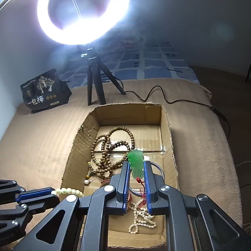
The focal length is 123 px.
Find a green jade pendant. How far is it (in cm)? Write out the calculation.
Location: (136, 163)
Endpoints: (133, 149), (139, 178)
Apparent span = sqrt((139 - 133)^2 + (178 - 149)^2) = 30 px
Actual span: about 3.4 cm
Depth = focal length * actual span / apparent span = 123 * 3.4 / 30 = 13.9 cm
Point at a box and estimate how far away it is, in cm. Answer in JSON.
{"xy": [73, 148], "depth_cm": 20.8}
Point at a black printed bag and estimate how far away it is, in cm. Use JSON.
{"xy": [43, 92], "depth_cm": 37.1}
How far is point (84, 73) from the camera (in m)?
0.619
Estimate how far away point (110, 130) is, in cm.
29.6
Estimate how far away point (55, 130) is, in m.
0.333
